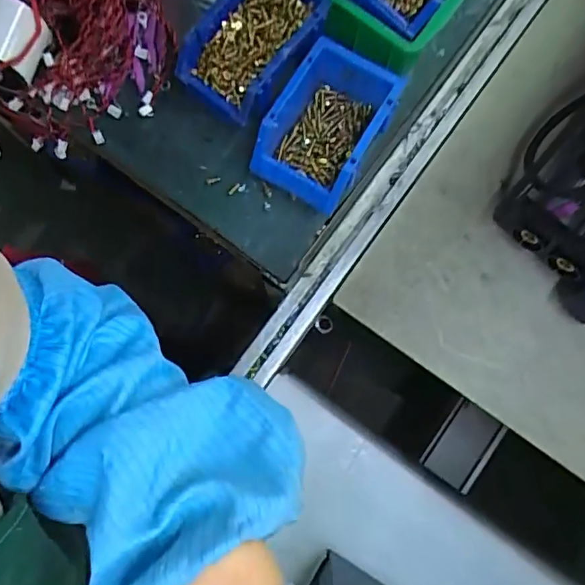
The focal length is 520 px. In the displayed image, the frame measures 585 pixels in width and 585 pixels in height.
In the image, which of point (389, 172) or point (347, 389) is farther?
point (347, 389)

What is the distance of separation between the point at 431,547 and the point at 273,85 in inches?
20.63

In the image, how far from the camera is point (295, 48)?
578 mm

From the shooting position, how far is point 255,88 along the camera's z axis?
1.838 ft

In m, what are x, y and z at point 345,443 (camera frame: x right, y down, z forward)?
(0.058, 0.165, 0.565)

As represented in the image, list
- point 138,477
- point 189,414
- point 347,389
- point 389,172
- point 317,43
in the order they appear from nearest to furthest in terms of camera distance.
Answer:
point 138,477, point 189,414, point 317,43, point 389,172, point 347,389

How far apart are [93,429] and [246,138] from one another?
424 millimetres

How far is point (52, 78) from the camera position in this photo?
610mm

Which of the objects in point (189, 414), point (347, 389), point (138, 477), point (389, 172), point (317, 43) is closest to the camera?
point (138, 477)

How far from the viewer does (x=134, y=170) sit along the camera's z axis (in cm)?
61.8

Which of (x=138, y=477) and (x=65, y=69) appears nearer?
(x=138, y=477)

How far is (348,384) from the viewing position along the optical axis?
1166 mm

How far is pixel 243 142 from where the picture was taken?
59.1cm

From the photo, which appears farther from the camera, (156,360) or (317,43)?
(317,43)

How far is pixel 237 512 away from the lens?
221mm

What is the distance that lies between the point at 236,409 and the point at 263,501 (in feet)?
0.19

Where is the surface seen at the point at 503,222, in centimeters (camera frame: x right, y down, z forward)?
(25.1, -8.3, 61.0)

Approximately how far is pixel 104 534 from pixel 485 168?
0.58 metres

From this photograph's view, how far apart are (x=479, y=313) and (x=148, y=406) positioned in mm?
444

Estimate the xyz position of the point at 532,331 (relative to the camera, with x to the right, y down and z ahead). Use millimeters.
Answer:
(274, 44, 589)

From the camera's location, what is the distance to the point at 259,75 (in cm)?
57.8

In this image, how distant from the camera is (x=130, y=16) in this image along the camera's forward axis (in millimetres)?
594

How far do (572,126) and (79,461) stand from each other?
62.2 cm
